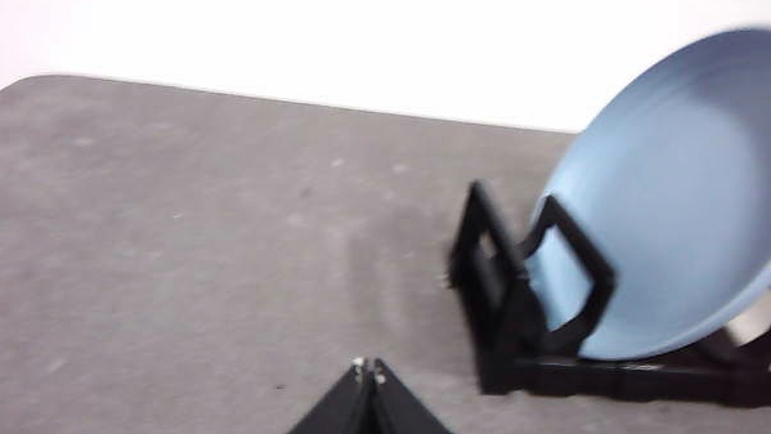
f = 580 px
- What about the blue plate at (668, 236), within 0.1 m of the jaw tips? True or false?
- False.
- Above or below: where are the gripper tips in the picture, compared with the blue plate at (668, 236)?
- Below.
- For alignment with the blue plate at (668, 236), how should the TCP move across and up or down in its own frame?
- 0.177 m to the right, then 0.036 m down.
